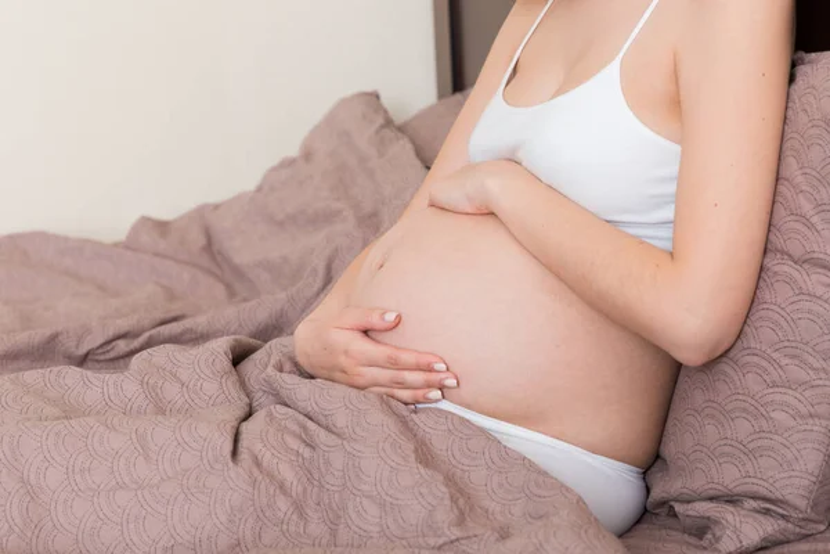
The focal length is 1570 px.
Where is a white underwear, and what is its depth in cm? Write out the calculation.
Pixel: (573, 470)
Opposite edges: (426, 403), (642, 508)
Apparent size = sqrt((642 - 426)^2 + (508 - 403)^2) = 240 px
Physical size: about 23.0 cm
Distance = focal length * physical size / apparent size = 1570 * 23.0 / 240 = 150.5 cm
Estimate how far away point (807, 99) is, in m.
1.43
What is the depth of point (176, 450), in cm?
145.6
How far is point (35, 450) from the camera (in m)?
1.46
